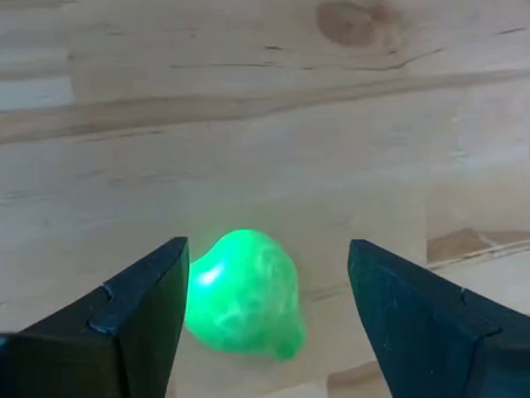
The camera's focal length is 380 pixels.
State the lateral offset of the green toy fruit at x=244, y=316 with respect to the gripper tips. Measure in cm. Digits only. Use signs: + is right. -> -0.6
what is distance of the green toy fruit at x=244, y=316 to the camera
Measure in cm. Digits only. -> 13.3
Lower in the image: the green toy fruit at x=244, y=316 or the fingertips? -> the green toy fruit at x=244, y=316
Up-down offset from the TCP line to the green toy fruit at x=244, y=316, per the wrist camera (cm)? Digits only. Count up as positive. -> -3.1
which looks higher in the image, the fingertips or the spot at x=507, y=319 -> the fingertips
